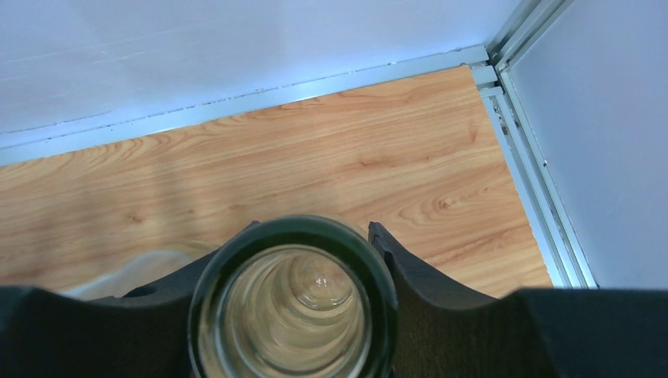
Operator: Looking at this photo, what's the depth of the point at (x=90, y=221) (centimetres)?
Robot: 34.3 cm
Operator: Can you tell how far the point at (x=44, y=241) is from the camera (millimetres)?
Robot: 336 mm
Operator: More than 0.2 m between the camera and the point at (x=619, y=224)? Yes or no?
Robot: Yes
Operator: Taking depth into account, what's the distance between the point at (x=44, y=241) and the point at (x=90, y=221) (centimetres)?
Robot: 4.7 cm
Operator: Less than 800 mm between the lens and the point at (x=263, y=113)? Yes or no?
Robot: Yes
